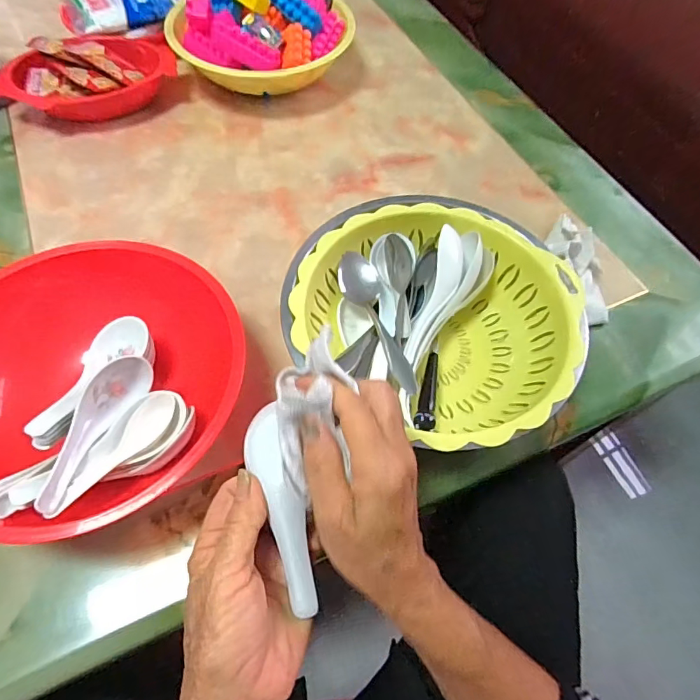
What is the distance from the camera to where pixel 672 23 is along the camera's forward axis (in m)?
1.115

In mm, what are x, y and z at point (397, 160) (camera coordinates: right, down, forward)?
(61, -244, 613)

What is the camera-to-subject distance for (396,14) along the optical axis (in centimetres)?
81.5

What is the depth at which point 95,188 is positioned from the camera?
0.573 meters

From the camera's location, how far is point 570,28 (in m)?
1.341

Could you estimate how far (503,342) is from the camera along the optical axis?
466mm

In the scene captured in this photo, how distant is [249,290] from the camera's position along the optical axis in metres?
0.504

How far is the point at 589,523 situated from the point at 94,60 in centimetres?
110.5

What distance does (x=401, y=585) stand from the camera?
25.3cm

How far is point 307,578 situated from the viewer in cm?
26.7

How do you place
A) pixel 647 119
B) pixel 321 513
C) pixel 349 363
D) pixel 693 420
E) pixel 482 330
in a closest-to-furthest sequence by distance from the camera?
1. pixel 321 513
2. pixel 349 363
3. pixel 482 330
4. pixel 693 420
5. pixel 647 119

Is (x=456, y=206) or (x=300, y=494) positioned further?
(x=456, y=206)

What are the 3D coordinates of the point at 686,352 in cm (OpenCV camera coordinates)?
(33.8, 0.3, 47.9)

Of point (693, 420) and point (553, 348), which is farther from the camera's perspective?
point (693, 420)

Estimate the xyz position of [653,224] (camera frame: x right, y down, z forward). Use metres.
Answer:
(0.360, -0.149, 0.564)

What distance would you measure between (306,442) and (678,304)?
1.526 feet

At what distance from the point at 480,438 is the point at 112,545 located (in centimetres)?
30.2

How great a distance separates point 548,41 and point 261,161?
4.098 feet

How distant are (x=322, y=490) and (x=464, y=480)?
0.703 feet

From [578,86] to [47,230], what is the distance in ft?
4.613

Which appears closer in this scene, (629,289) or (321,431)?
(321,431)

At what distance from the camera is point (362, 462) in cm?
24.9

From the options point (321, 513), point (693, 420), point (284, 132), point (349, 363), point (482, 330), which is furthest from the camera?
point (693, 420)
